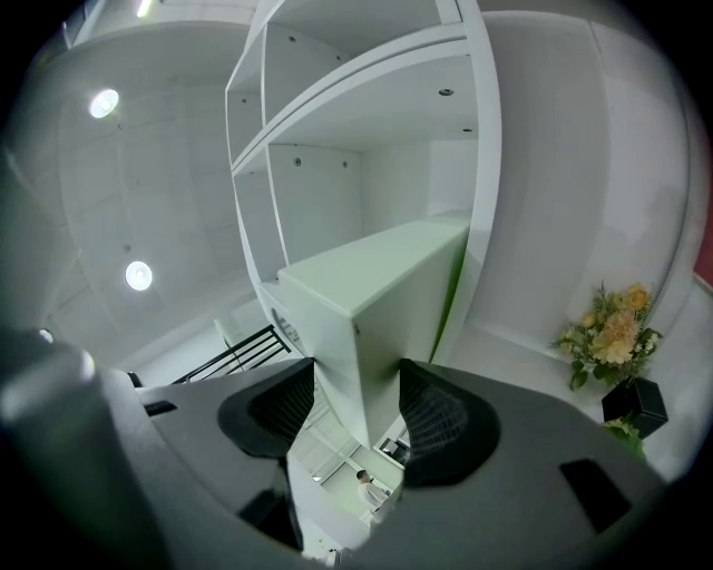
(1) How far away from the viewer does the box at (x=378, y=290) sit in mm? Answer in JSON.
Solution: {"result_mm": 64}
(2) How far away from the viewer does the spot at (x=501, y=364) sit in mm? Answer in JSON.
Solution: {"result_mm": 313}
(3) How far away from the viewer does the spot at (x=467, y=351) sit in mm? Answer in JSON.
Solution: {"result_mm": 365}
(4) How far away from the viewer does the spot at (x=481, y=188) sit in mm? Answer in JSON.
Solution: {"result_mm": 89}
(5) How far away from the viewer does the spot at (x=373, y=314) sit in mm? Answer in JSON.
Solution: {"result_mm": 63}
